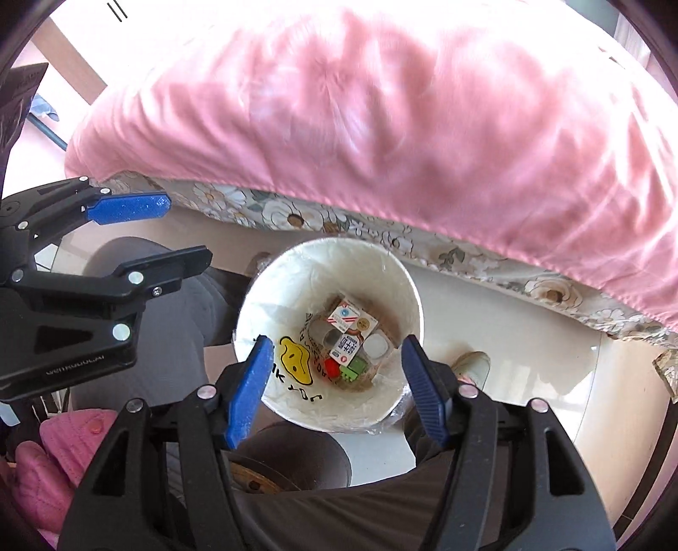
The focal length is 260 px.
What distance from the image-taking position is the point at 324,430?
10.63 inches

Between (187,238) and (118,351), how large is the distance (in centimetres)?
84.8

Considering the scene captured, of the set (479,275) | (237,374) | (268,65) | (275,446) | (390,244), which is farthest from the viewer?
(275,446)

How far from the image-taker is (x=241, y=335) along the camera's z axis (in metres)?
0.342

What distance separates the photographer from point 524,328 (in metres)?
0.510

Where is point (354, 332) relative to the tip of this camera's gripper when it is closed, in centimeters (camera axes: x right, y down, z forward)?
(3.8, 8.1, 41.8)

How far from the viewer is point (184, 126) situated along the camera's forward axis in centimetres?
20.2

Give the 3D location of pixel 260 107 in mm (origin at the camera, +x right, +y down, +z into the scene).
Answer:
(-61, -138, 171)

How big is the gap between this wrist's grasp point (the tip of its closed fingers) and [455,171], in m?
0.139

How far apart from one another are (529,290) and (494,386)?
0.350 meters

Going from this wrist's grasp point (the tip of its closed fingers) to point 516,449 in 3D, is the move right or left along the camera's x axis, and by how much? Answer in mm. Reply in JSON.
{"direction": "right", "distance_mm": 57}

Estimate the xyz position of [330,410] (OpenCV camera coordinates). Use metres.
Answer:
(-0.008, 0.189, 0.337)

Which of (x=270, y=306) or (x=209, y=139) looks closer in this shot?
(x=209, y=139)

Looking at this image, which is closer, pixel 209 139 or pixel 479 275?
pixel 209 139

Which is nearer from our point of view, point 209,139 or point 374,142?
point 374,142

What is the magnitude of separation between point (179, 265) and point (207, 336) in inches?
10.96

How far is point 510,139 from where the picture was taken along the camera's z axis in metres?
0.119

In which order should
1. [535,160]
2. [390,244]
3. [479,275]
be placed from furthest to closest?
1. [390,244]
2. [479,275]
3. [535,160]

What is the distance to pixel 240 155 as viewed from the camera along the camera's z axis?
220 millimetres

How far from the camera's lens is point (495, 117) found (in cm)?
11.5

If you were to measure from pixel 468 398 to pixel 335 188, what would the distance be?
0.200m

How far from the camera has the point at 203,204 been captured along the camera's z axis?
0.383m

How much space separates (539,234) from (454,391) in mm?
161

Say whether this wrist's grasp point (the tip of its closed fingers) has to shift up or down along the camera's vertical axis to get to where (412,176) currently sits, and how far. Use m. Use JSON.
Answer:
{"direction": "up", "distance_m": 0.112}

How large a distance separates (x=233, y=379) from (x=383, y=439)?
0.586 metres

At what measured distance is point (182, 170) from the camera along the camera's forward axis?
0.906ft

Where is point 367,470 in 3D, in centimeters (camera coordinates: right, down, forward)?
(7.8, 47.7, 51.1)
